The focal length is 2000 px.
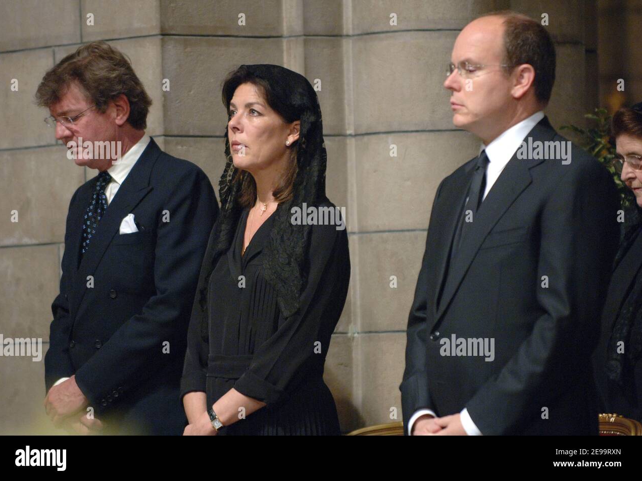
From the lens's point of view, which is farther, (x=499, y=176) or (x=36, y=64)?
(x=36, y=64)

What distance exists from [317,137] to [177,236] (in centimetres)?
98

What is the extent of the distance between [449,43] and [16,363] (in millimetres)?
3465

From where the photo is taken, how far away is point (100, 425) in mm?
8624

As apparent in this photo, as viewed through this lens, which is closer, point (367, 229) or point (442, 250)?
point (442, 250)

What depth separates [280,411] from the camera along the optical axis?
7590 mm

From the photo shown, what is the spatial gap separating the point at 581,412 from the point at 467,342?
0.44 meters

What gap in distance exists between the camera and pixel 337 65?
12774mm

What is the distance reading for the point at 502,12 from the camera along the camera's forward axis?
6.92m

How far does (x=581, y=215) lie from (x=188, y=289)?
2627 millimetres

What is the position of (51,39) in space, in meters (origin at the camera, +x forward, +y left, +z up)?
(12.91, 1.74, 1.30)

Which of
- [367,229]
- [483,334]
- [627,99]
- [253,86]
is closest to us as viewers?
[483,334]

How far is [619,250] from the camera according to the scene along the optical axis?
896cm

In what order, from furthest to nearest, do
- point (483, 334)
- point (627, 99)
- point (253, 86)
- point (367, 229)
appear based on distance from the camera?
point (627, 99), point (367, 229), point (253, 86), point (483, 334)

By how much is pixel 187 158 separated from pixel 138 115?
118 inches

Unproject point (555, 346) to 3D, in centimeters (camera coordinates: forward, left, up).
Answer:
(620, -73, -33)

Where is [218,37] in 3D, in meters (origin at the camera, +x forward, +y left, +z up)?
(12.51, 0.64, 1.28)

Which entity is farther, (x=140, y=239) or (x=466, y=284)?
(x=140, y=239)

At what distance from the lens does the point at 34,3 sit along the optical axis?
1304 centimetres

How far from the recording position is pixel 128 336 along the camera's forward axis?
8.46 meters

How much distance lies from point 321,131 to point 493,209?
152 centimetres

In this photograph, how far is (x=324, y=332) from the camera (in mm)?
7574

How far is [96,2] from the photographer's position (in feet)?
41.7
